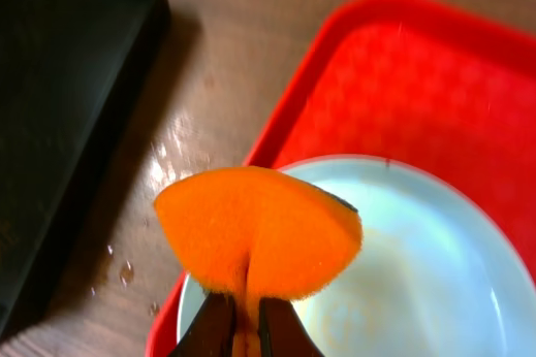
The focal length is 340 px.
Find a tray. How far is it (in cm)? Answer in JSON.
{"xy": [429, 89], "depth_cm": 21.6}
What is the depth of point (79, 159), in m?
0.189
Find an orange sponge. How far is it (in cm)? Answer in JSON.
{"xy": [263, 234], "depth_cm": 8.6}
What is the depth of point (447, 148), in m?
0.207
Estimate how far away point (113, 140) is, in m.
0.225
